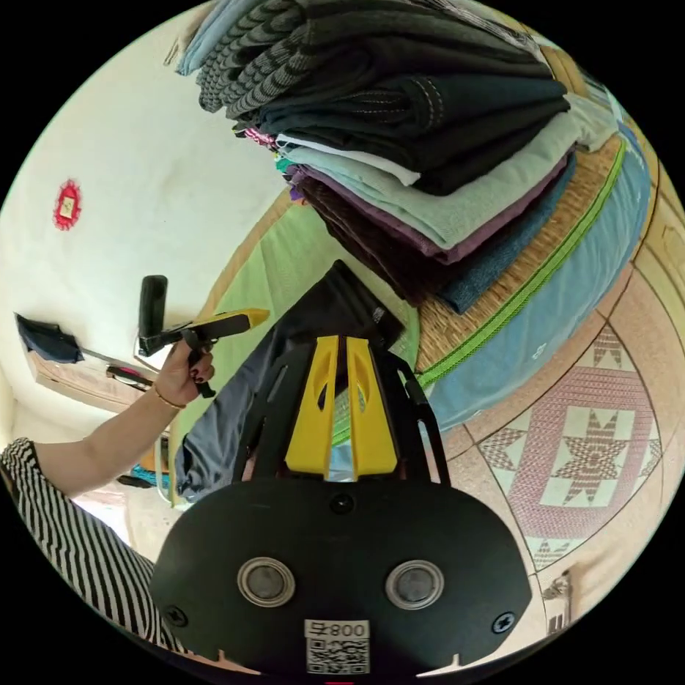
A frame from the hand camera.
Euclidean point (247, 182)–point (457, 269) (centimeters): 93.2
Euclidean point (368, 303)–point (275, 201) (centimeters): 80.2
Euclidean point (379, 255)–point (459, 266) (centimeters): 6.7
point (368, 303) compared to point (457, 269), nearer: point (457, 269)
